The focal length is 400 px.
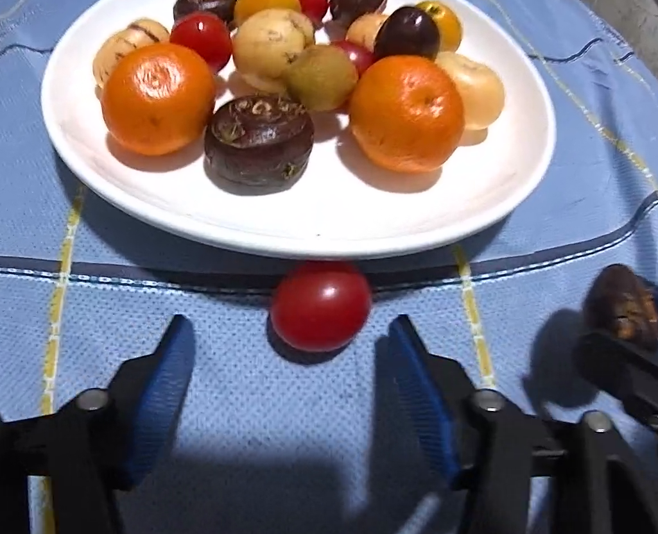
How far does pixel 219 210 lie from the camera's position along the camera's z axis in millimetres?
138

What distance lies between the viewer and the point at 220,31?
142 millimetres

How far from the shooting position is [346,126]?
6.74 inches

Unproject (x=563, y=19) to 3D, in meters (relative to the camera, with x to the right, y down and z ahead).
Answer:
(0.260, -0.249, 0.302)

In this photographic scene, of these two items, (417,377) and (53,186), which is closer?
(417,377)

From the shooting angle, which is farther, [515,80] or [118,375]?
[515,80]

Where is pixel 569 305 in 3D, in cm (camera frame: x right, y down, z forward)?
(11.0, 2.0, 15.6)

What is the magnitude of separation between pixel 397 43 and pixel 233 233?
10.8 cm

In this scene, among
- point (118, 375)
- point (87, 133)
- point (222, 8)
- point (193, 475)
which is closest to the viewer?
point (118, 375)

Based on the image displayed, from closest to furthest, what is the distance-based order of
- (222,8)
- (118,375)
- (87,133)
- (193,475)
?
(118,375) < (193,475) < (87,133) < (222,8)

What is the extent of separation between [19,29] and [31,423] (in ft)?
1.027

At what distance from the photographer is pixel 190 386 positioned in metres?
0.119

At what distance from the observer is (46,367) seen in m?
0.111

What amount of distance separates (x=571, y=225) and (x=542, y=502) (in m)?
0.133

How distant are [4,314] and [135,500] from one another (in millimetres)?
87

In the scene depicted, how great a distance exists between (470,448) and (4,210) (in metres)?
0.195

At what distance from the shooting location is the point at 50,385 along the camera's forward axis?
10.8cm

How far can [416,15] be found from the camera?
0.140 m

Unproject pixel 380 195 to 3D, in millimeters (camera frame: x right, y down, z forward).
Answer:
(21, -28, 155)

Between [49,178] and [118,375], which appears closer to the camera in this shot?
[118,375]

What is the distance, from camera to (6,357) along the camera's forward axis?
0.108 meters

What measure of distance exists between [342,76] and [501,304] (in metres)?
0.111

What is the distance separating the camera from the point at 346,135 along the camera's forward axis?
16.9 cm
